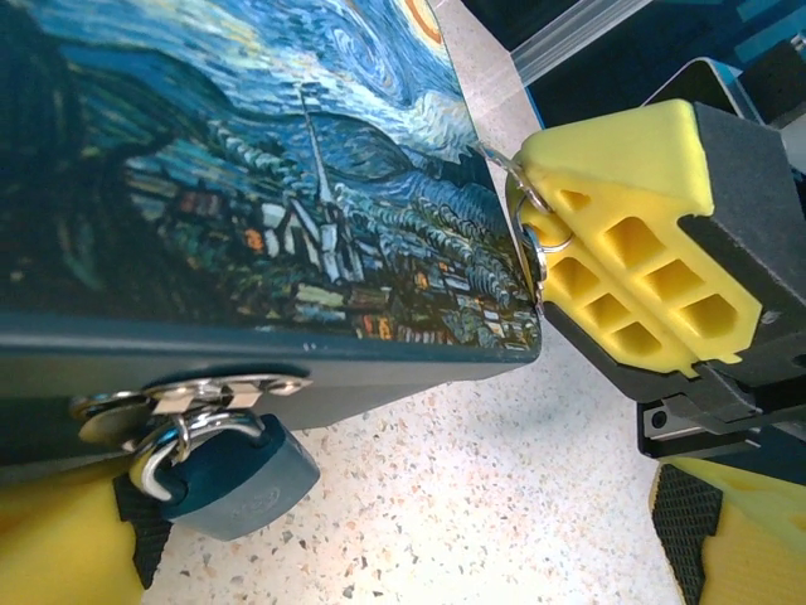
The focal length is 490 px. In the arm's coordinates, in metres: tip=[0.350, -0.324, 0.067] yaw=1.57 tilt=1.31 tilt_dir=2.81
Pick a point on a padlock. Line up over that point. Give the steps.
Padlock: pixel (231, 484)
Where the gripper would land: (236, 527)
Offset right in the image ≈ -0.028 m
Offset up in the image ≈ -0.004 m
Image right, in the arm's axes = (cos(yaw), sin(yaw)) = (cos(1.57), sin(1.57)) = (0.001, 1.000)
Image up, in the arm's axes = (-sin(yaw), cos(yaw)) = (-1.000, 0.001)
Move = offset right × image right + offset up × image up = -0.028 × (0.001, 1.000) + (-0.004) × (-1.000, 0.001) = (0.004, -0.028) m
Goal = tip + move = (0.350, -0.324) + (0.004, -0.028) = (0.354, -0.352) m
Length of the move = √(0.004² + (-0.028)²) = 0.028 m
Lined up before moving (within 0.02 m)? 0.028 ≥ 0.02, so no
